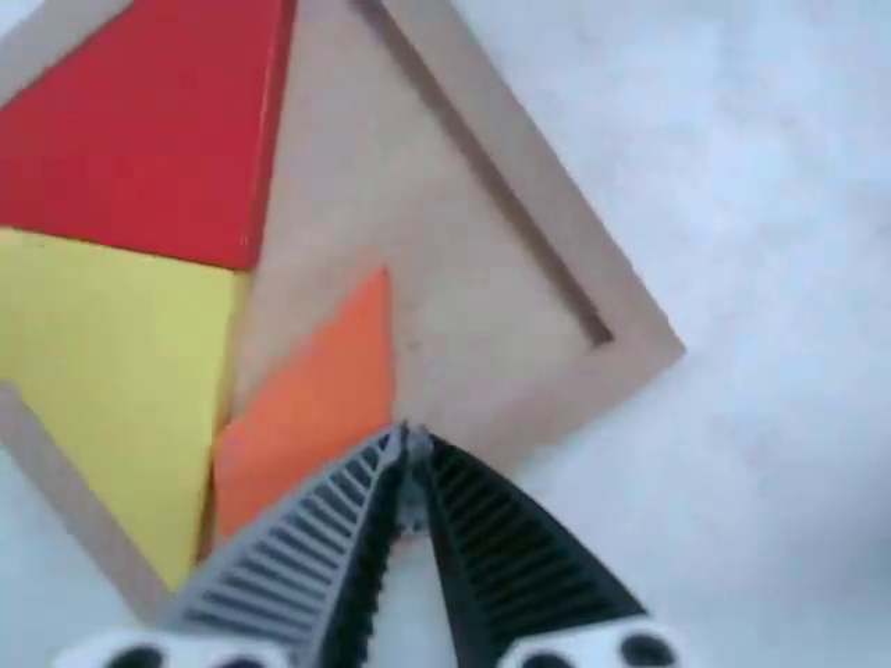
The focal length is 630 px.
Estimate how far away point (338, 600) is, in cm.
8.4
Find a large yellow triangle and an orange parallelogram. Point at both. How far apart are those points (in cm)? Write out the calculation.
Large yellow triangle: pixel (113, 377), depth ~ 11.8 cm
Orange parallelogram: pixel (313, 409), depth ~ 12.3 cm
Offset across the image ~ 3.7 cm
Depth offset = 12.3 - 11.8 = 0.5 cm
Straight-line distance = sqrt(offset across the image**2 + depth offset**2) = sqrt(3.7**2 + 0.5**2) = 3.7 cm
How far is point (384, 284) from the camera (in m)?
0.12
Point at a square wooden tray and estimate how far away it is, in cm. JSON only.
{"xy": [536, 167], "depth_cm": 11.5}
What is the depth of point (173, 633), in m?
0.07
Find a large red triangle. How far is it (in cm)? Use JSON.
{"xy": [155, 125], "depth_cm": 11.2}
